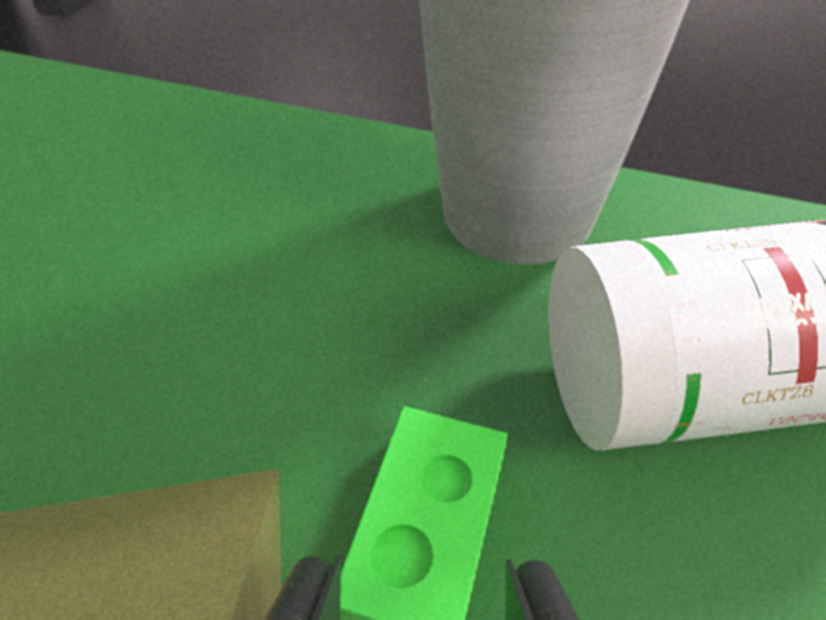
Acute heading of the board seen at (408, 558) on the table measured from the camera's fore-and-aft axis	19 deg
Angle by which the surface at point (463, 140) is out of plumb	6 deg
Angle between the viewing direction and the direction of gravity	41 deg
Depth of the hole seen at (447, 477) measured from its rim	0.4 centimeters
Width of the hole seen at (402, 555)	1.7 centimeters
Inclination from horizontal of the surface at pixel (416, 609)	0 deg
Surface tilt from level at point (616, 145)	84 deg
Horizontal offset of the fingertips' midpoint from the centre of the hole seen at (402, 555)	2.0 centimeters
